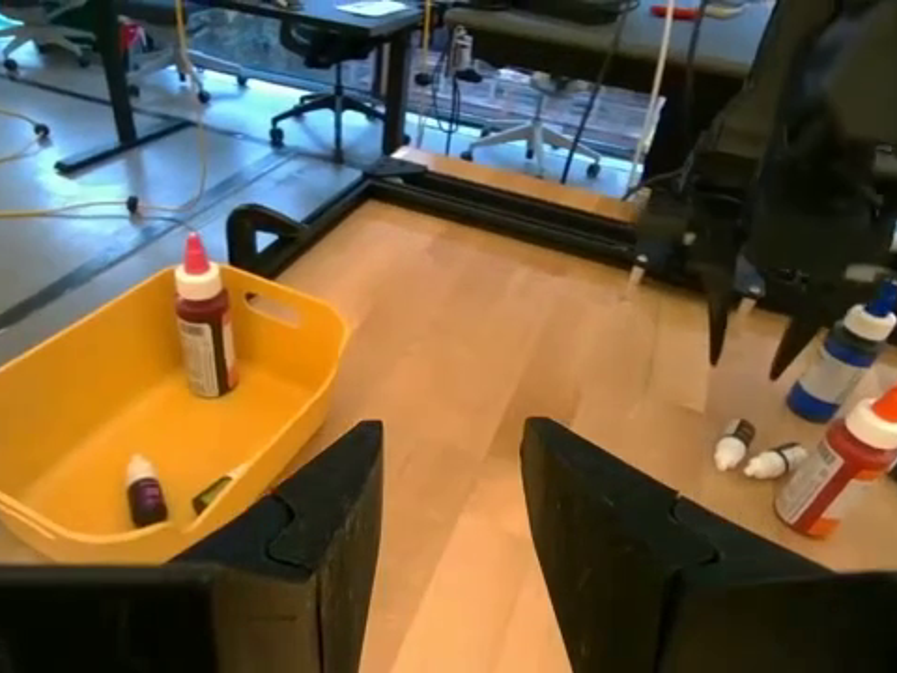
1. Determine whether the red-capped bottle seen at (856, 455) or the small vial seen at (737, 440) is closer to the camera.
red-capped bottle
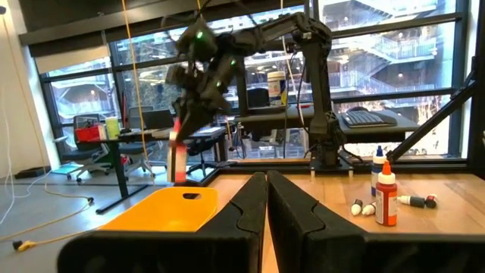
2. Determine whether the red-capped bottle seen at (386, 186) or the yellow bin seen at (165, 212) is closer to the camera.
red-capped bottle
